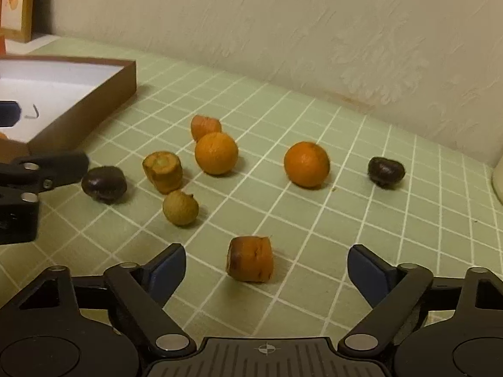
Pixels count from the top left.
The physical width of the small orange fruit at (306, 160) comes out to 1.7 in.
